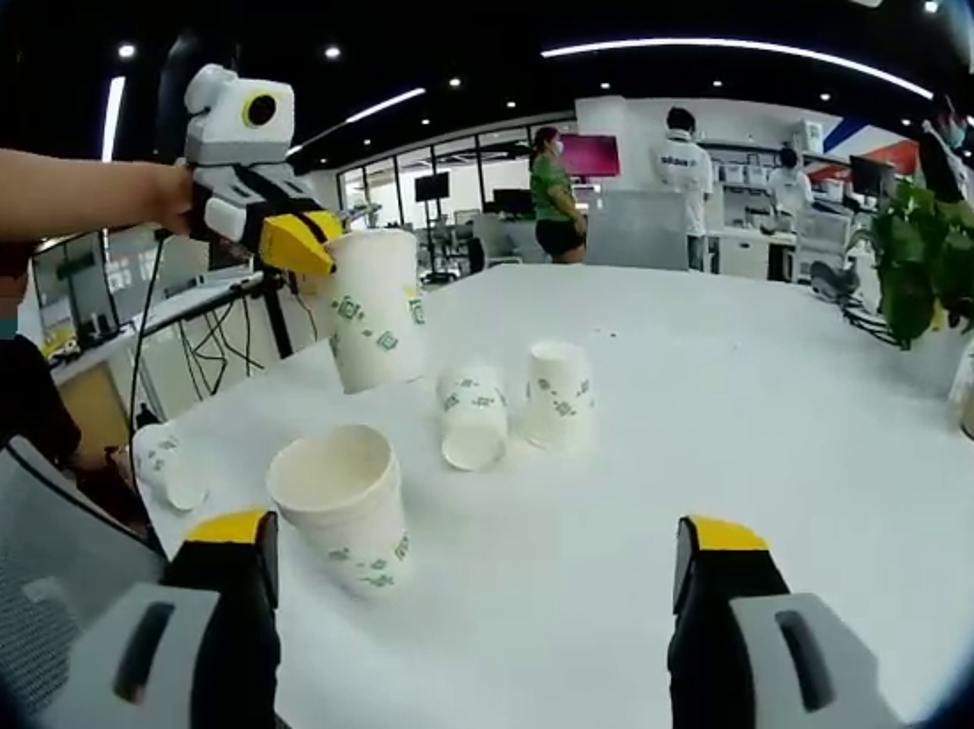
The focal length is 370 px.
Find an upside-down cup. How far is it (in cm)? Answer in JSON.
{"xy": [558, 395], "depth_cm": 31.2}
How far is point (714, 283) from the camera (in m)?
0.840
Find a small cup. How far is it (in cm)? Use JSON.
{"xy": [169, 466], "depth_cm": 32.2}
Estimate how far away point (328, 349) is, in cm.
65.0
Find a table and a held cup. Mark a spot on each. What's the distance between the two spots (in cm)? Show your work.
Table: pixel (757, 416), depth ≈ 31.0 cm
Held cup: pixel (374, 310), depth ≈ 19.3 cm
Offset across the image ≈ 36.9 cm
Depth offset = 31.0 − 19.3 = 11.7 cm
Distance = √(offset across the image² + depth offset²) = √(36.9² + 11.7²) = 38.7 cm
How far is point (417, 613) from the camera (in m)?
0.181
